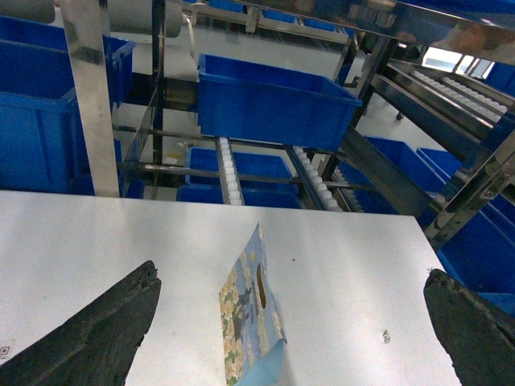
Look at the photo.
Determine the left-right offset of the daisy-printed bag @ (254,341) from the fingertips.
1.8 centimeters left

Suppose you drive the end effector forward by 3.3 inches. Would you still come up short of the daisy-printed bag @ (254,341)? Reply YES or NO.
YES

